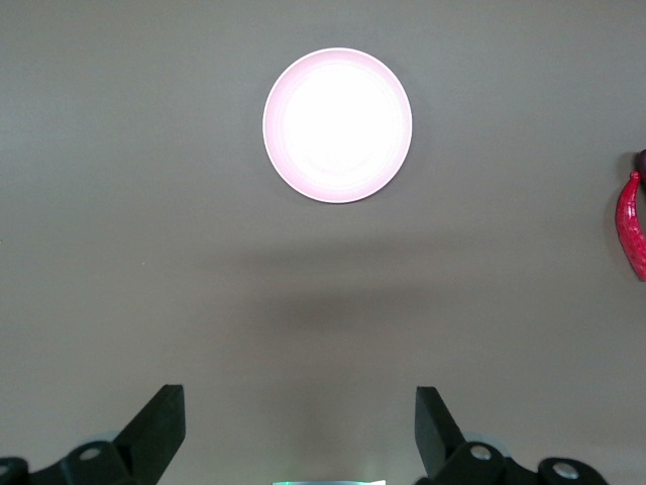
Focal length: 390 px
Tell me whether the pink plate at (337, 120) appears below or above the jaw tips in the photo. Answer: The pink plate at (337, 120) appears above the jaw tips in the photo.
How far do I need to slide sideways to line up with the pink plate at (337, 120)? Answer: About 2.5cm right, I think.
